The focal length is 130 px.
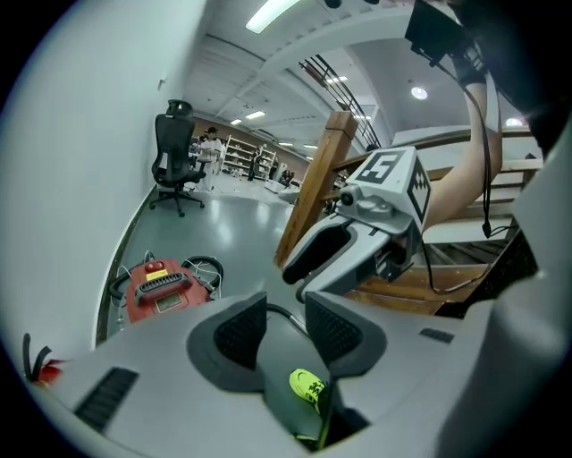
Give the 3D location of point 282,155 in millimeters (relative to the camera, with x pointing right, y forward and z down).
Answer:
(-135, 5451, -3160)

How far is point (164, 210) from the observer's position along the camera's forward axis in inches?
48.80

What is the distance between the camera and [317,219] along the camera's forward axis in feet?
3.302

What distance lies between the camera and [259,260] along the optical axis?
1171 millimetres

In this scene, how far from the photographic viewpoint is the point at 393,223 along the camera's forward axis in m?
0.105

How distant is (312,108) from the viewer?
2.489 meters

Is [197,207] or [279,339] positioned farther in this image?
[197,207]

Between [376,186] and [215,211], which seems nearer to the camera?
[376,186]

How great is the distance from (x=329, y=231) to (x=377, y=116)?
6403 mm

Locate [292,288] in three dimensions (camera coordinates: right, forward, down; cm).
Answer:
(5.2, 100.2, 47.4)

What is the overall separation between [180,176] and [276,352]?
166.0 cm

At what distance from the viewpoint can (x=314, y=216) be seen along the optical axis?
96.2 cm

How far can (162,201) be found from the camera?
136.0cm

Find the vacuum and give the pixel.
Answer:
(161, 288)

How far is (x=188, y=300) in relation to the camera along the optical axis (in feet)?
0.857

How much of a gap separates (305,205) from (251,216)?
50.00 inches

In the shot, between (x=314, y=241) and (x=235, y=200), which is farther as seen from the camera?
(x=235, y=200)

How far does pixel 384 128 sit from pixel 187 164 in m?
6.833
